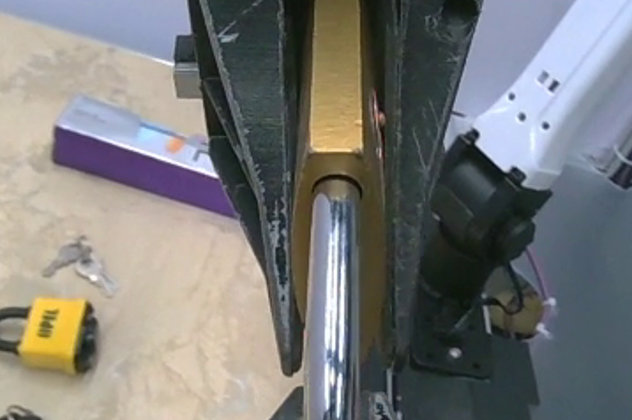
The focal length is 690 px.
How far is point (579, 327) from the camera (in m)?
0.643
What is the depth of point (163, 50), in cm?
76.0
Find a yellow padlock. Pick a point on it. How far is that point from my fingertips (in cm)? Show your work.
Where the fingertips would meet: pixel (340, 403), depth ≈ 14.8 cm
Yellow padlock: pixel (59, 332), depth ≈ 43.9 cm
Forward = object depth - fingertip depth = 43.9 - 14.8 = 29.1 cm
Right of the fingertips ≈ -19.6 cm
Down from the fingertips ≈ 0.3 cm
Straight-line distance = sqrt(forward^2 + right^2 + down^2) = sqrt(29.1^2 + (-19.6)^2 + 0.3^2) = 35.1 cm
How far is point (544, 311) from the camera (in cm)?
63.9
